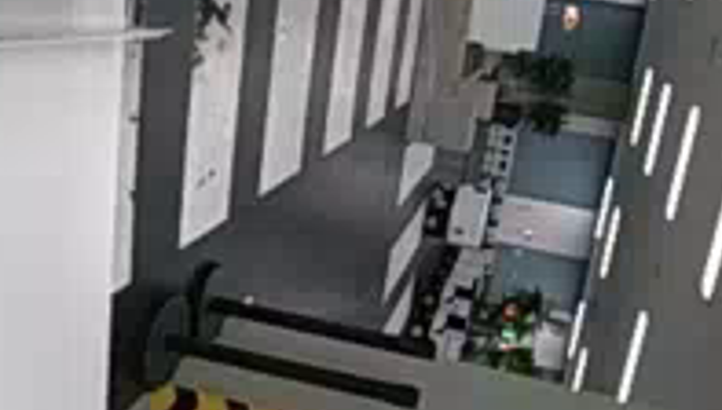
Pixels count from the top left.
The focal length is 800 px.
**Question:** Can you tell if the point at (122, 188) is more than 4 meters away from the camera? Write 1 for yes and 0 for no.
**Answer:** 0

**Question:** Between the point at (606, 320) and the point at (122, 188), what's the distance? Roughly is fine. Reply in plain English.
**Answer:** Just about 9.7 meters.

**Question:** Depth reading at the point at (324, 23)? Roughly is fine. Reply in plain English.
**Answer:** I'd estimate 3.8 meters.

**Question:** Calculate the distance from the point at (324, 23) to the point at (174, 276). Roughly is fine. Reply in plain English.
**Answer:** Approximately 1.6 meters.

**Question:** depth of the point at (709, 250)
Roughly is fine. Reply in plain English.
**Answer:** 6.6 meters.

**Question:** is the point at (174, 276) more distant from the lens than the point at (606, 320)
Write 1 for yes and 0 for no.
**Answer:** 0

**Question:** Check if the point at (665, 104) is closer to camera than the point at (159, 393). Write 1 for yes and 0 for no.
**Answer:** 0

